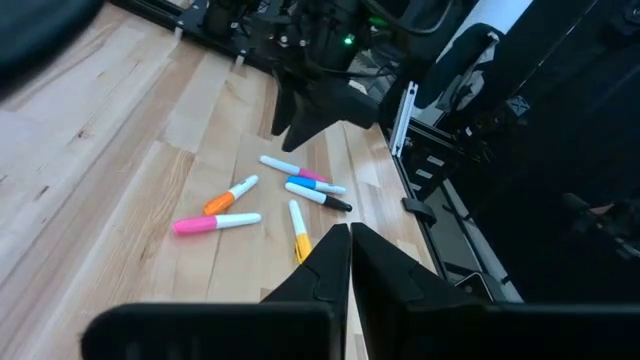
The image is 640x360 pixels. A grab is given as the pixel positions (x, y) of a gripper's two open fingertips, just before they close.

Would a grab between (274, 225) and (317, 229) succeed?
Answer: Yes

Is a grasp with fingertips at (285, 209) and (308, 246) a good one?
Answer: No

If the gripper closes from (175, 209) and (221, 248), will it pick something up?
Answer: Yes

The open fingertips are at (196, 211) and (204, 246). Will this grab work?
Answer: Yes

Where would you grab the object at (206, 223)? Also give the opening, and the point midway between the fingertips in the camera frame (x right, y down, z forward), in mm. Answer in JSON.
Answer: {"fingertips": [[195, 215], [207, 240]], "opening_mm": 28, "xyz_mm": [-109, 40, 291]}

